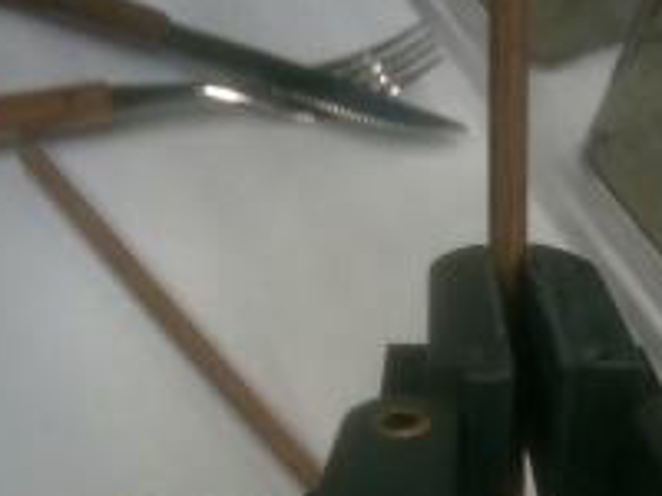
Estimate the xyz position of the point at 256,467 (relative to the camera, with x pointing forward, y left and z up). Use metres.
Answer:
(0.185, 0.018, -0.055)

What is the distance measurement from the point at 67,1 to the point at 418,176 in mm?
133

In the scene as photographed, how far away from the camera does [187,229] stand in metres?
0.22

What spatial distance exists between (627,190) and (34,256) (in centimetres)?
17.6

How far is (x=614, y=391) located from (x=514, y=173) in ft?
0.11

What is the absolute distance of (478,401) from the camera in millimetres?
65

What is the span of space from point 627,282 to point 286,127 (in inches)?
4.70

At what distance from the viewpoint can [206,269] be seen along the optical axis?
0.21 meters

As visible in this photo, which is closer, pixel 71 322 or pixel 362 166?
pixel 71 322

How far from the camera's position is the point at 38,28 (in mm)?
262

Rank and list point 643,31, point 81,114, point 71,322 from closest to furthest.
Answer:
point 643,31, point 71,322, point 81,114

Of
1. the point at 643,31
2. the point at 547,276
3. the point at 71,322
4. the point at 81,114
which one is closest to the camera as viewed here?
the point at 547,276

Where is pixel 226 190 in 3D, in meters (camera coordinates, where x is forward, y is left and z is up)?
(0.228, 0.031, 0.018)

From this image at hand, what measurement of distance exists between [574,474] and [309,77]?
0.640ft

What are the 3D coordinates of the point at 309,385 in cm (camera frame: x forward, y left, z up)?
(19.5, 0.5, -3.7)

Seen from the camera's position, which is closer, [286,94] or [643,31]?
[643,31]

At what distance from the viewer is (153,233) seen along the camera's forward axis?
0.22 metres

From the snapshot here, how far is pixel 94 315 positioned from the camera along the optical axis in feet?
0.68

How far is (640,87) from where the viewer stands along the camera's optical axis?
19.1cm

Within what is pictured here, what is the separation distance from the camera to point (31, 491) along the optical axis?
0.18 meters

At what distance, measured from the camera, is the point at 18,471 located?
186 mm

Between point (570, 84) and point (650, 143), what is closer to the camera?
point (650, 143)

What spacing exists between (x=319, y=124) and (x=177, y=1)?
2.98 inches
